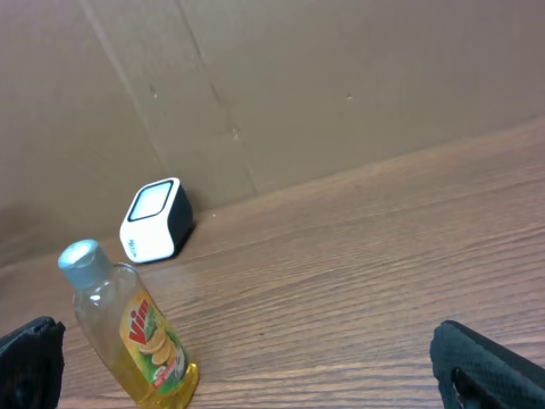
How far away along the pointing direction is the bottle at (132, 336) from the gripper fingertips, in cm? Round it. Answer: 14 centimeters
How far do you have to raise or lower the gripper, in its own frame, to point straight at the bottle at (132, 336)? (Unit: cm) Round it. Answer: Down 14 centimeters
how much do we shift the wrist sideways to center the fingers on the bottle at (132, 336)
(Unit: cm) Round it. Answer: Left 10 centimeters
